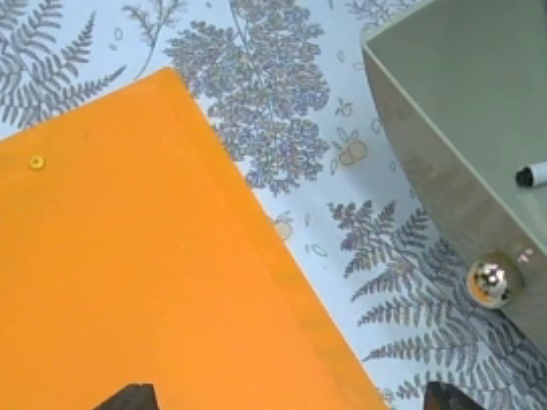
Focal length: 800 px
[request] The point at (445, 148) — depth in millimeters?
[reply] 314
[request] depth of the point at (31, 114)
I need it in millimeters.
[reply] 441
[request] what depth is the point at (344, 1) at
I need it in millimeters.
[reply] 464
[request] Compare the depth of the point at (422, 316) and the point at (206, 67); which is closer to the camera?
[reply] point at (422, 316)
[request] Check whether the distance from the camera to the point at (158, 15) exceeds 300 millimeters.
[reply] Yes.
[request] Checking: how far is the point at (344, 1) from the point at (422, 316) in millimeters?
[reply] 192
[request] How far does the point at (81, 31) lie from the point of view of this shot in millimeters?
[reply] 465
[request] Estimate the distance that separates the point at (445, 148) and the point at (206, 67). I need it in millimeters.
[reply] 177
